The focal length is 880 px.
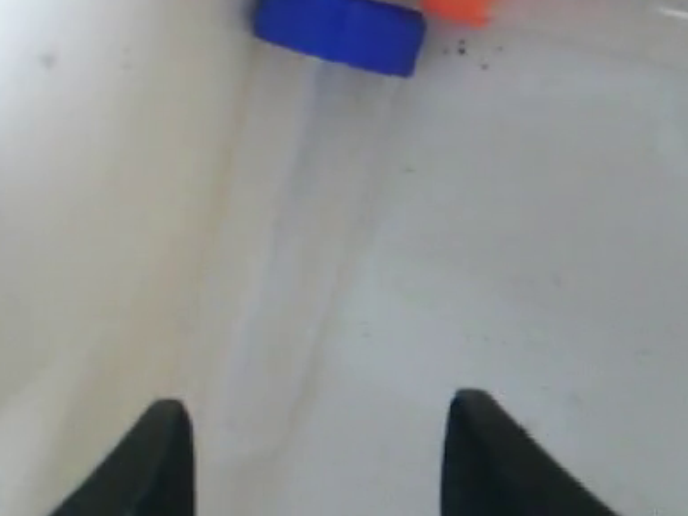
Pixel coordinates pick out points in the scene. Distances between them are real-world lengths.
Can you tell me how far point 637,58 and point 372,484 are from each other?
0.364 feet

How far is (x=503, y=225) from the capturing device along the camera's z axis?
19.1cm

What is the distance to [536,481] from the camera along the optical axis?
0.310ft

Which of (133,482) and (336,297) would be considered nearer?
(133,482)

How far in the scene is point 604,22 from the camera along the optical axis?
0.179 meters

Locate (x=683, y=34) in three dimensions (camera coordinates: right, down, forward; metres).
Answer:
(0.067, -0.044, 0.175)

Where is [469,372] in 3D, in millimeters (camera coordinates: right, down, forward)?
(28, 25, 198)

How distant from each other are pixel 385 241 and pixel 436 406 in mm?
39

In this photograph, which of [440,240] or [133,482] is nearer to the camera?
[133,482]

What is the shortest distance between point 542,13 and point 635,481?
0.101 meters

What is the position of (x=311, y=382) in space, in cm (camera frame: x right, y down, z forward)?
(-0.8, 2.9, 20.8)

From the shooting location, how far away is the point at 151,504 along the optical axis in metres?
0.094

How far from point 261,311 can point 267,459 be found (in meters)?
0.036

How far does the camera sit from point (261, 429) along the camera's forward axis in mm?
211

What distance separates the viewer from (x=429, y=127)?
7.54 inches

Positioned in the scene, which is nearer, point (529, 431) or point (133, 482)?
point (133, 482)

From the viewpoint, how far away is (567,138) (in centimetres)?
18.4

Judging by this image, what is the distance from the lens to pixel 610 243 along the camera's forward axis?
0.186m

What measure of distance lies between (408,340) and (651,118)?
70mm

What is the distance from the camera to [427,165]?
193mm

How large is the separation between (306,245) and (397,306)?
2.5cm
